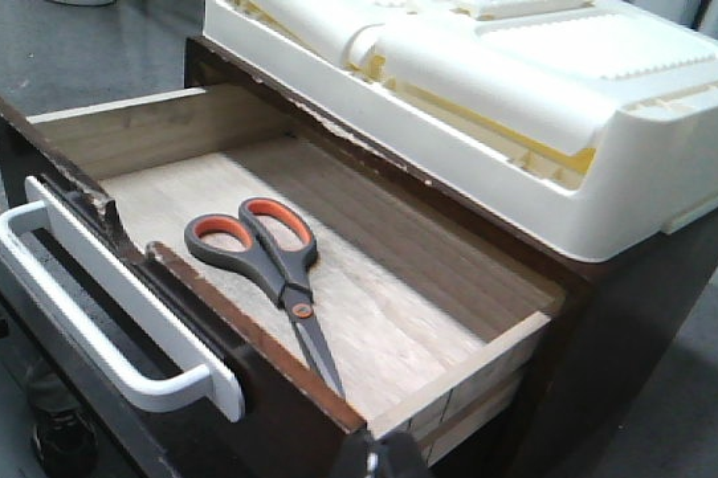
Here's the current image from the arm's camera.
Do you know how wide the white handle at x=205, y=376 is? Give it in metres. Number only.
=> 0.037
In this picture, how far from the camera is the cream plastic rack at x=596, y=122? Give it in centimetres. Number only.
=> 28.3
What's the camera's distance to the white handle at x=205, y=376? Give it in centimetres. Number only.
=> 27.5
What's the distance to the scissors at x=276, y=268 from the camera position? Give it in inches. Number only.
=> 15.3
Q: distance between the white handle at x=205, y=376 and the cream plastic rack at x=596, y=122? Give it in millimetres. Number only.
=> 201
